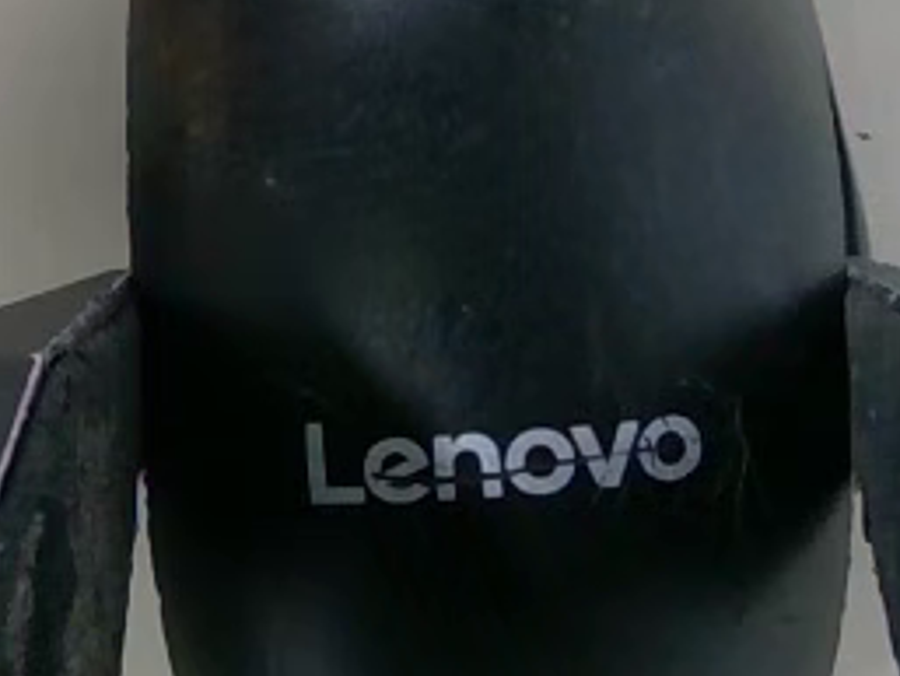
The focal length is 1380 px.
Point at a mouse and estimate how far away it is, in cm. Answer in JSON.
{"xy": [495, 190], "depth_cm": 8.9}
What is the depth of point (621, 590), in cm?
8.6
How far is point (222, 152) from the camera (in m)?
0.10
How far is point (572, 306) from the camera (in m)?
0.09
